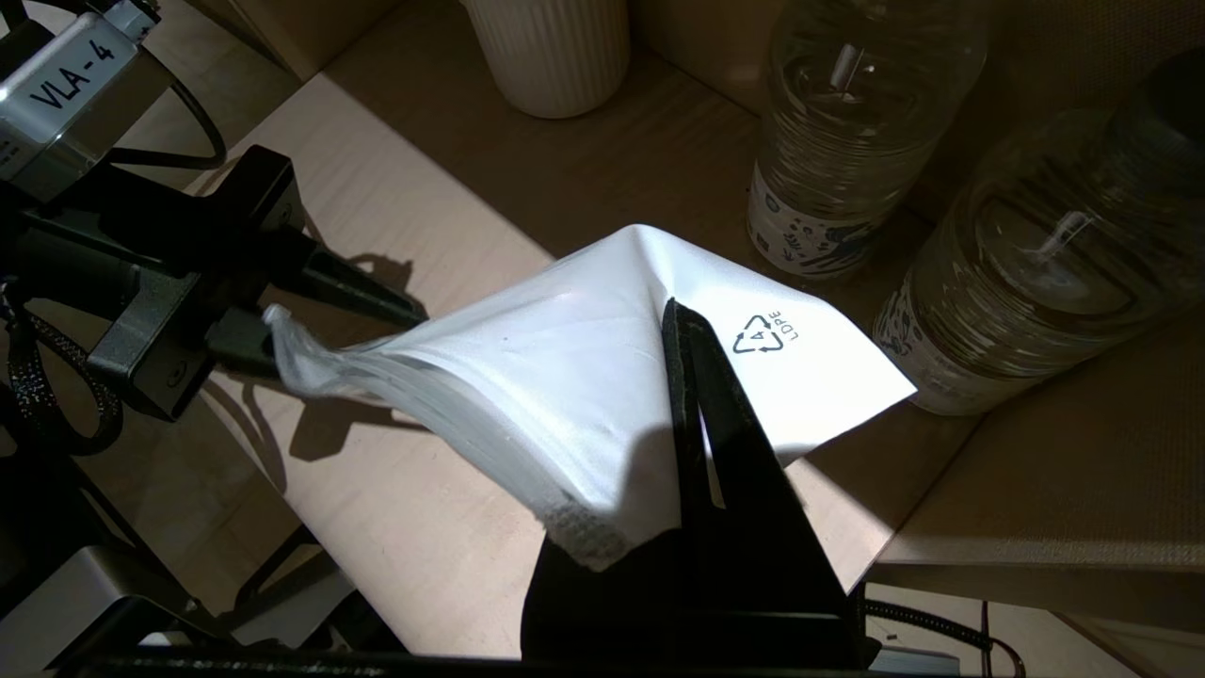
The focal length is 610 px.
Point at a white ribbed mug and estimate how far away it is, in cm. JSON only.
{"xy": [554, 40], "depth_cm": 33.1}
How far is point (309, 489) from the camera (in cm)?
33.9
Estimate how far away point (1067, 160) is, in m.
0.168
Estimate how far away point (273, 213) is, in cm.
26.6
